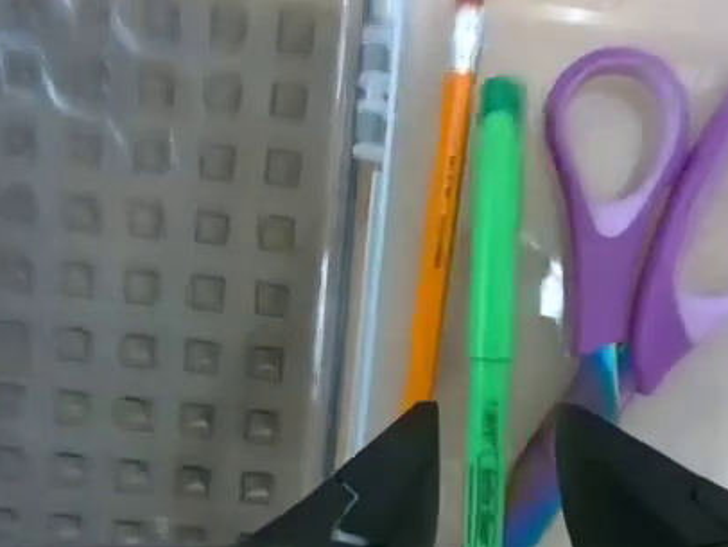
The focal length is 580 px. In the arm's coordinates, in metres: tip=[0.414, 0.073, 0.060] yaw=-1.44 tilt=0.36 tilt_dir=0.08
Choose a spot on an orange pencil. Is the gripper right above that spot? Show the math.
Orange pencil: at (440, 232)
Going straight down, the gripper lands at: (488, 411)
Gap right in the image ≈ -0.011 m
Gap up in the image ≈ 0.044 m
Image right, in the arm's axes = (cos(yaw), sin(yaw)) = (cos(-1.44), sin(-1.44)) = (0.130, -0.991)
Image up, in the arm's axes = (-sin(yaw), cos(yaw)) = (0.991, 0.130)
Move = gap right × image right + gap up × image up = -0.011 × (0.130, -0.991) + 0.044 × (0.991, 0.130) = (0.042, 0.017) m
Target = tip + move = (0.414, 0.073) + (0.042, 0.017) = (0.456, 0.090) m
Distance to move = √(0.042² + 0.017²) = 0.045 m
Lined up (within 0.02 m)? 0.045 ≥ 0.02, so no
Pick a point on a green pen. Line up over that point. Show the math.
Green pen: at (492, 321)
Going straight down, the gripper lands at: (488, 411)
Gap right in the image ≈ 0.001 m
Gap up in the image ≈ 0.021 m
Image right, in the arm's axes = (cos(yaw), sin(yaw)) = (cos(-1.44), sin(-1.44)) = (0.130, -0.991)
Image up, in the arm's axes = (-sin(yaw), cos(yaw)) = (0.991, 0.130)
Move = gap right × image right + gap up × image up = 0.001 × (0.130, -0.991) + 0.021 × (0.991, 0.130) = (0.021, 0.002) m
Target = tip + move = (0.414, 0.073) + (0.021, 0.002) = (0.435, 0.075) m
Distance to move = √(0.021² + 0.002²) = 0.021 m
Lined up to begin with (within 0.02 m)? 0.021 ≥ 0.02, so no
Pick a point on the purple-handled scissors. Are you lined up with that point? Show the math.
Purple-handled scissors: at (693, 196)
Going straight down, the gripper lands at: (488, 411)
Gap right in the image ≈ 0.053 m
Gap up in the image ≈ 0.052 m
Image right, in the arm's axes = (cos(yaw), sin(yaw)) = (cos(-1.44), sin(-1.44)) = (0.130, -0.991)
Image up, in the arm's axes = (-sin(yaw), cos(yaw)) = (0.991, 0.130)
Move = gap right × image right + gap up × image up = 0.053 × (0.130, -0.991) + 0.052 × (0.991, 0.130) = (0.058, -0.046) m
Target = tip + move = (0.414, 0.073) + (0.058, -0.046) = (0.472, 0.027) m
Distance to move = √(0.058² + (-0.046)²) = 0.074 m
Lined up (within 0.02 m)? 0.074 ≥ 0.02, so no
